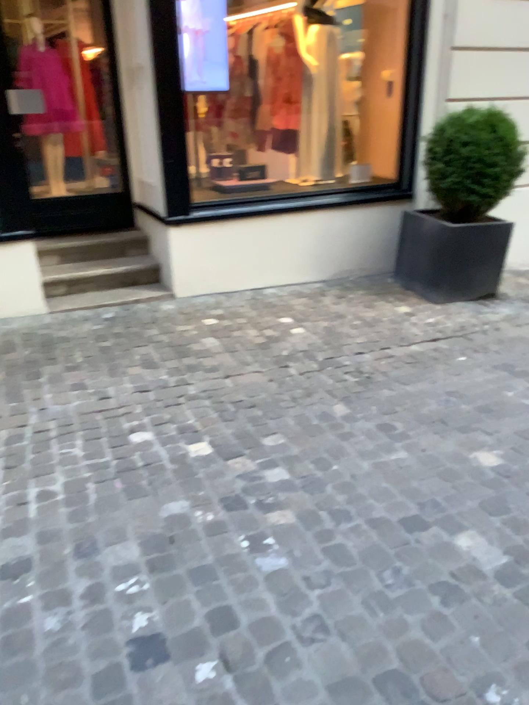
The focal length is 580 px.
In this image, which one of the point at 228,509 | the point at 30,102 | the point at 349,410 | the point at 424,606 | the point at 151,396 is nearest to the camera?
the point at 424,606

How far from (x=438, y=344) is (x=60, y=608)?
2.75 metres

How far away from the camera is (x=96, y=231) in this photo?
4773mm

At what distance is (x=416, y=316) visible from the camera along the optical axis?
13.8 feet

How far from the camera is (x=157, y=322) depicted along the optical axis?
3967 millimetres

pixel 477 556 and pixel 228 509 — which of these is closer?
pixel 477 556

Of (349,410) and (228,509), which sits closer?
(228,509)

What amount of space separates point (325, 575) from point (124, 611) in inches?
22.9

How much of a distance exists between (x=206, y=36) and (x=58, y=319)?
6.91 ft

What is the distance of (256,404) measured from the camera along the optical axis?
9.49ft

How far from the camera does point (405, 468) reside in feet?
7.52

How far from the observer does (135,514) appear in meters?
2.02

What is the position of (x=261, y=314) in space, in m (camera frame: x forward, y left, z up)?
(4.18, 0.01, 0.22)

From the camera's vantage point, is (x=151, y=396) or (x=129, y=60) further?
(x=129, y=60)

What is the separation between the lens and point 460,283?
452cm

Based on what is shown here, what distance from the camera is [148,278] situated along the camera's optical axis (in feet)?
15.0

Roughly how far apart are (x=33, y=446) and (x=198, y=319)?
1.73 meters

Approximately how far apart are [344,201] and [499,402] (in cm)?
239

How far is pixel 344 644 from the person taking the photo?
4.87 feet

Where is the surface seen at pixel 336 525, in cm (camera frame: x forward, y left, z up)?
(195, -24, -61)

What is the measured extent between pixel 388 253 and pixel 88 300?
8.22ft

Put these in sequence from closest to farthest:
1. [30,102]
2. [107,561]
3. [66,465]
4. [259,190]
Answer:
[107,561]
[66,465]
[30,102]
[259,190]

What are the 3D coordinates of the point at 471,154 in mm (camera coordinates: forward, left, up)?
(4176, -1492, 1369)
